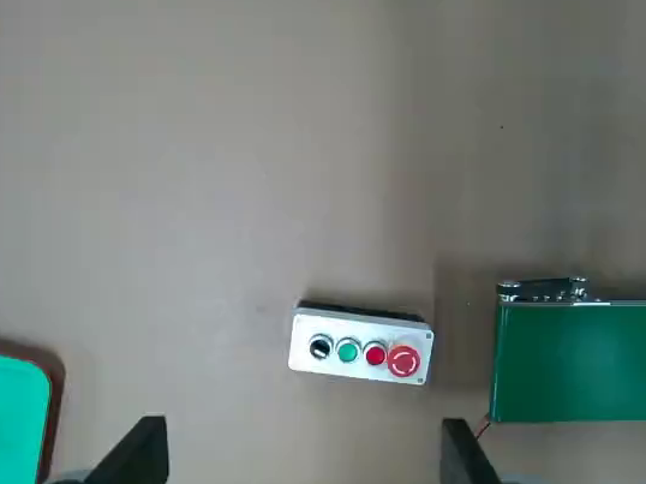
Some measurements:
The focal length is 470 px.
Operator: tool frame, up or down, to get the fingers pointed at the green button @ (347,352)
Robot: down
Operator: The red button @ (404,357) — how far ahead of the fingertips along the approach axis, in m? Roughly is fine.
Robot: 0.38
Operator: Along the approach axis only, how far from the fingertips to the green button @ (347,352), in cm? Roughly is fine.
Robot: 39
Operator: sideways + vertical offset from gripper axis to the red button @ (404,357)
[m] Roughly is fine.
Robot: 0.09 right, 0.10 down
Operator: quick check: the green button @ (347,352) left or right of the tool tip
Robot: right
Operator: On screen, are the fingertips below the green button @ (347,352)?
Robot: yes
